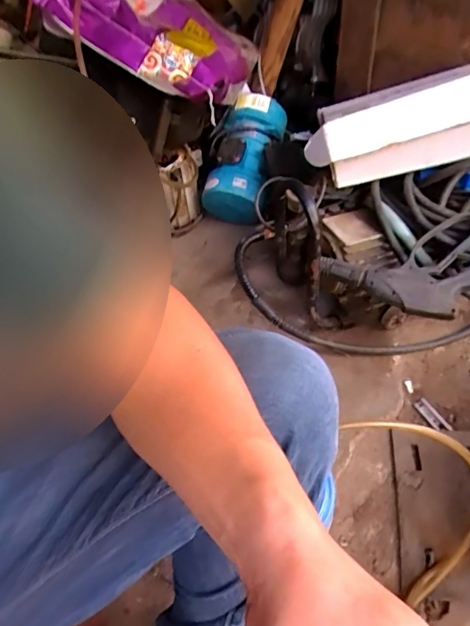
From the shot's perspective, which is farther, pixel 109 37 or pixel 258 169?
pixel 258 169

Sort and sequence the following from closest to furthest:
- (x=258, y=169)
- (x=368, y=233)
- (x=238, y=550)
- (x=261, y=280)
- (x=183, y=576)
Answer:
1. (x=238, y=550)
2. (x=183, y=576)
3. (x=368, y=233)
4. (x=261, y=280)
5. (x=258, y=169)

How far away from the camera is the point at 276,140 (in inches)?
46.31

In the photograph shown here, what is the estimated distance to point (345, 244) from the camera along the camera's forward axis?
820 millimetres

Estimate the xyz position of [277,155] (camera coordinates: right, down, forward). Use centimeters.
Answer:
(10.0, -37.0, 112.4)

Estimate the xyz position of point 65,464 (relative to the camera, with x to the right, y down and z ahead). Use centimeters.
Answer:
(-12.7, 11.3, 35.6)

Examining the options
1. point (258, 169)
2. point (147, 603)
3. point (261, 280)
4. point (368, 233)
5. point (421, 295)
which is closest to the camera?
point (147, 603)

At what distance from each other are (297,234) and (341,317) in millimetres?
185

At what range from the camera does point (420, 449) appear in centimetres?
77.2

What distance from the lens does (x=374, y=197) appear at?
0.872 m

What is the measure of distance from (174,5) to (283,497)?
1077 mm

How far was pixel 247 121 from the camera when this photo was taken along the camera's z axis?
114.4 centimetres

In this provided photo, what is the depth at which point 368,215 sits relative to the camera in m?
0.872

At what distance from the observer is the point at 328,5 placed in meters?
1.502

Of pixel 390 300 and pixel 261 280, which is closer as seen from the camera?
pixel 390 300

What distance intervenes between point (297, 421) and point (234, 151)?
0.863 meters

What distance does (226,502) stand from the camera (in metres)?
0.218

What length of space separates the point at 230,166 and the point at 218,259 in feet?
0.697

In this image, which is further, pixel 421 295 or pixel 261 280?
pixel 261 280

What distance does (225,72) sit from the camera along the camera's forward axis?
918 mm

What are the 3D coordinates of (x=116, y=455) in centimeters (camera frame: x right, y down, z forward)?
(-8.7, 10.4, 35.0)

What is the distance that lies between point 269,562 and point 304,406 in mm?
165

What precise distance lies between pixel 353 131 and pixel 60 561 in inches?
29.60
